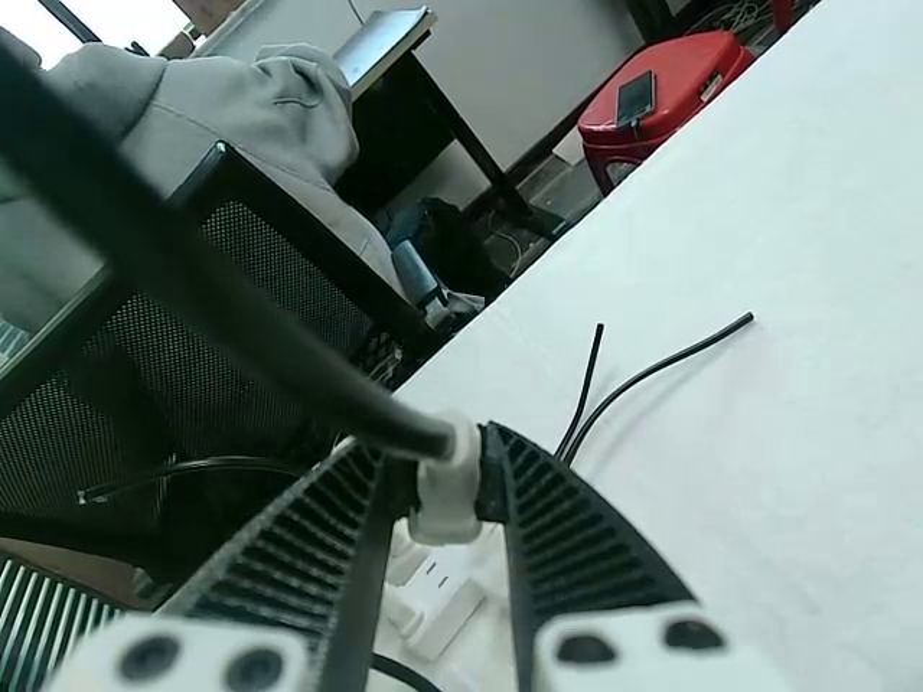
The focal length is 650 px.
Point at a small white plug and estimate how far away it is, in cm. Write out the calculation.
Position in the image: (449, 505)
Opposite edges: (417, 478), (479, 478)
Span in the image = 479 − 417 = 62 px
Actual span ≈ 1.2 cm
Distance = focal length × actual span ÷ span in the image = 650 × 1.2 ÷ 62 = 12.6 cm
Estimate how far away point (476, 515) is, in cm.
12.7
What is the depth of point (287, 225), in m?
0.607
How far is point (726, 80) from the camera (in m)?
1.036
